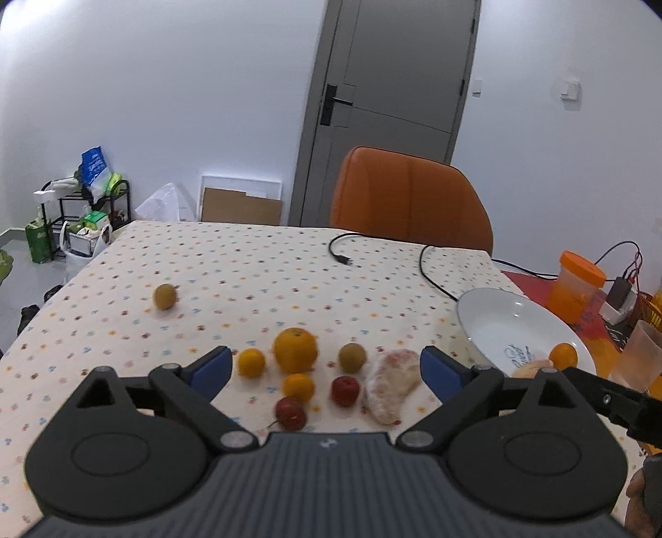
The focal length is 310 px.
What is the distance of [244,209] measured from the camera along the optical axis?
161.7 cm

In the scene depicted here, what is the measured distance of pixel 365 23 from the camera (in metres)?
1.23

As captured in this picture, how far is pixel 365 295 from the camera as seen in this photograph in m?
0.38

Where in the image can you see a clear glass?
[639, 360]

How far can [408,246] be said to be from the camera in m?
0.57

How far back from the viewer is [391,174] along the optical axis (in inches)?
26.25

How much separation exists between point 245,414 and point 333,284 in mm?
216

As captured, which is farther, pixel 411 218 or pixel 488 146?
pixel 488 146

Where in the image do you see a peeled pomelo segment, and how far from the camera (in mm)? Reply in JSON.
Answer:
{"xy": [389, 385], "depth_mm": 241}

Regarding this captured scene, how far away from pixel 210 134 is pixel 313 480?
5.736 feet

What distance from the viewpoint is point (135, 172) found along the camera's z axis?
148.3 cm

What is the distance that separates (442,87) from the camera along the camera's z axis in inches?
56.90

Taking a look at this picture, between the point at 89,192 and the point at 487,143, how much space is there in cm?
217.6

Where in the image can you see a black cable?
(420, 267)

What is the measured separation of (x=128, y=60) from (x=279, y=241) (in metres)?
1.72

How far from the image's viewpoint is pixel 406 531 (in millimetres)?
35

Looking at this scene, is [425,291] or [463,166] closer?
[425,291]

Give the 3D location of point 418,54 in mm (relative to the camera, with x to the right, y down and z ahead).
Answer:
(504, -1243, 1337)

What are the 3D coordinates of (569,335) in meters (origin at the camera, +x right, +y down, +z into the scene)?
(0.332, 0.080, 0.321)

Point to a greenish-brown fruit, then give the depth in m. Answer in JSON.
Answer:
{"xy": [352, 357], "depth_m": 0.262}

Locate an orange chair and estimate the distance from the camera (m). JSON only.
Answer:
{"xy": [408, 199], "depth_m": 0.711}

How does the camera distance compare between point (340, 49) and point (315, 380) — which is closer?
point (315, 380)
